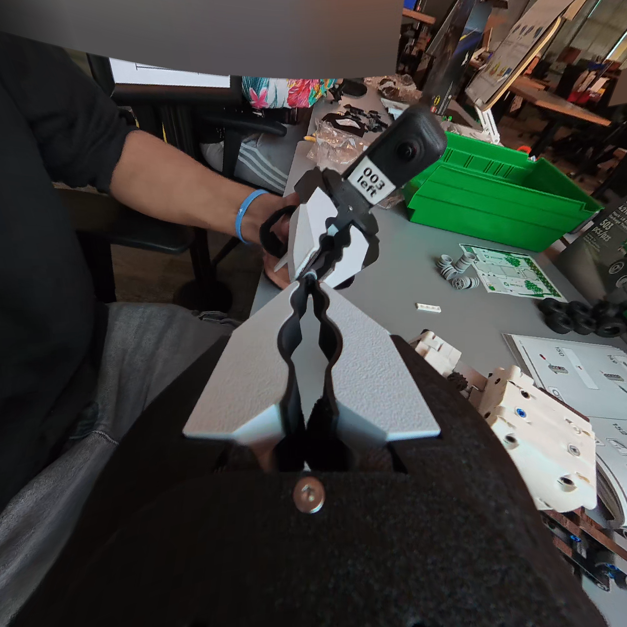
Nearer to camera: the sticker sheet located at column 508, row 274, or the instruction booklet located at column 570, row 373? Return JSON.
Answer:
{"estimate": "instruction booklet"}
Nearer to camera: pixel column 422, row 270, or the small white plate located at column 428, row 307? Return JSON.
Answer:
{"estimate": "small white plate located at column 428, row 307"}
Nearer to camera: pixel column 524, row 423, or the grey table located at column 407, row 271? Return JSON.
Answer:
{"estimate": "pixel column 524, row 423"}
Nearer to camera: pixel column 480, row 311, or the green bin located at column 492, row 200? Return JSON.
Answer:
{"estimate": "pixel column 480, row 311"}
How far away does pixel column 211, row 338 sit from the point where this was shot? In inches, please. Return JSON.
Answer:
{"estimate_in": 17}
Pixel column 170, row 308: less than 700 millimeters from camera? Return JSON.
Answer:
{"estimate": true}
